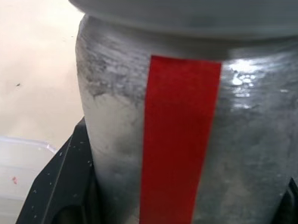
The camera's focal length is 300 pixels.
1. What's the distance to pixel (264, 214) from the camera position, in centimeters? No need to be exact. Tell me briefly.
Around 6 centimeters.
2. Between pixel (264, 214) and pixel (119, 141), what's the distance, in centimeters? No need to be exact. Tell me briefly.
3 centimeters
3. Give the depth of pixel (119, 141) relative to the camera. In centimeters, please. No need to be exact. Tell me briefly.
I'd say 6 centimeters.
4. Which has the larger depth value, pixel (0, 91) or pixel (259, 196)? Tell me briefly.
I think pixel (0, 91).
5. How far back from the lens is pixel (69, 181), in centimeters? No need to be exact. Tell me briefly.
I'd say 6 centimeters.
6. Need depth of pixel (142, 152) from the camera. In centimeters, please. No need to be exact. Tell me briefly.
The camera is 6 centimeters from pixel (142, 152).
